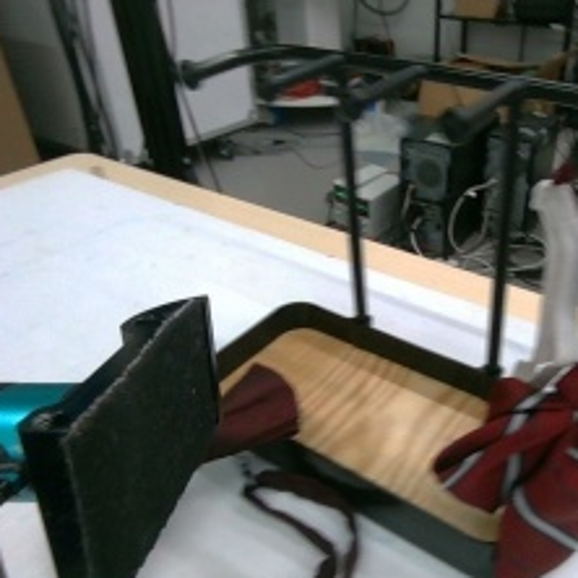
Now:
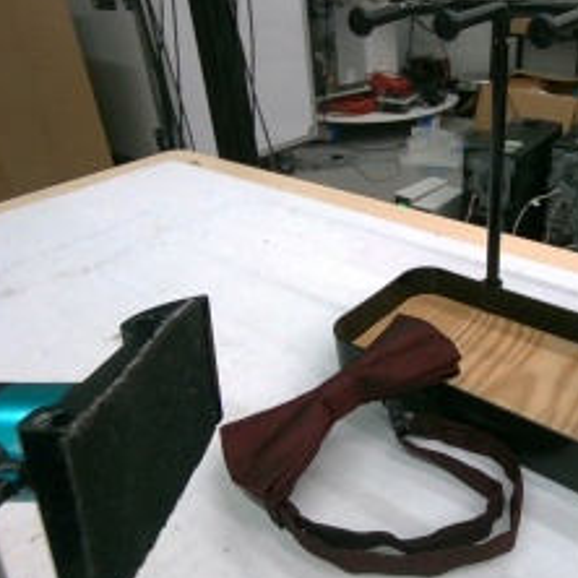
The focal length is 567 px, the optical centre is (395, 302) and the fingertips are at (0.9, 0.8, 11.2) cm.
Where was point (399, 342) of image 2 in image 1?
[247, 396]
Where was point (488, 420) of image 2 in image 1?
[334, 473]
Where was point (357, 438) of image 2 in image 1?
[209, 492]
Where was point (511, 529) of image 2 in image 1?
out of view
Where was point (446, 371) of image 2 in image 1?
[289, 428]
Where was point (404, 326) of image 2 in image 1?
[256, 377]
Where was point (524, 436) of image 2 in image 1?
[367, 491]
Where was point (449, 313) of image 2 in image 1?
[320, 351]
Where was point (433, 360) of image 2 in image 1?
[276, 418]
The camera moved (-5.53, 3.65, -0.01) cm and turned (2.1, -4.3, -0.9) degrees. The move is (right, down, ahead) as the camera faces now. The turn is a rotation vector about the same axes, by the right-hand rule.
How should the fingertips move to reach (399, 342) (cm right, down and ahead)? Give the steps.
Match in image 1: (247, 396)
Lens distortion: small
With the camera's turn undone = (247, 396) rotated by (-2.1, 4.3, 0.9) degrees = (289, 414)
Shift in x = 289 - 399 = -110 px
Pixels from centre = 289 - 395 = -106 px
Depth = (focal length × move right - pixels from centre × move ahead) / shift = (567 × (-5.53) - (-106) × (-0.01)) / (-110) = (-3135.51 - 1.06) / (-110) = -3136.57 / (-110) = 28.5 cm
Right of the camera = (x - centre x) × depth / focal length = (399 - 395) × 28.5 / 567 = 0.2 cm
Down from the camera = (y - centre y) × depth / focal length = (342 - 302) × 28.5 / 567 = 2.0 cm
Offset = (right, down, depth) - fingertips = (0.2, 2.0, 28.5) - (0.9, 0.8, 11.2) = (-0.7, 1.2, 17.3) cm
Between the fingers? no
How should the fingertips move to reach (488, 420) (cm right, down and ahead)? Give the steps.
Match in image 1: (334, 473)
Lens distortion: small
With the camera's turn undone = (334, 473) rotated by (-2.1, 4.3, 0.9) degrees = (373, 494)
Shift in x = 373 - 488 = -115 px
Pixels from centre = 373 - 395 = -22 px
Depth = (focal length × move right - pixels from centre × move ahead) / shift = (567 × (-5.53) - (-22) × (-0.01)) / (-115) = (-3135.51 - 0.22) / (-115) = -3135.73 / (-115) = 27.3 cm
Right of the camera = (x - centre x) × depth / focal length = (488 - 395) × 27.3 / 567 = 4.5 cm
Down from the camera = (y - centre y) × depth / focal length = (420 - 302) × 27.3 / 567 = 5.7 cm
Offset = (right, down, depth) - fingertips = (4.5, 5.7, 27.3) - (0.9, 0.8, 11.2) = (3.6, 4.9, 16.1) cm
Between the fingers? no
